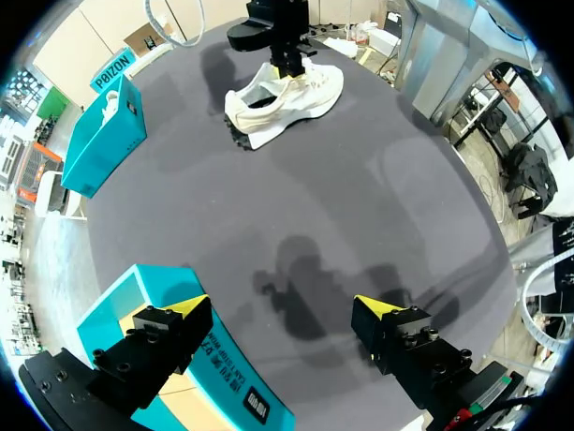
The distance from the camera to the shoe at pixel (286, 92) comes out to 298 mm.
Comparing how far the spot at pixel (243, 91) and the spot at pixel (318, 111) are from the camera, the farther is the spot at pixel (318, 111).
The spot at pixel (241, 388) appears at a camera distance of 199 mm.
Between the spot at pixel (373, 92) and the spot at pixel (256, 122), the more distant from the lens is the spot at pixel (373, 92).
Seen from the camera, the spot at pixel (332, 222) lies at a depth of 326 mm.
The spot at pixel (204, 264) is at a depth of 326 mm.
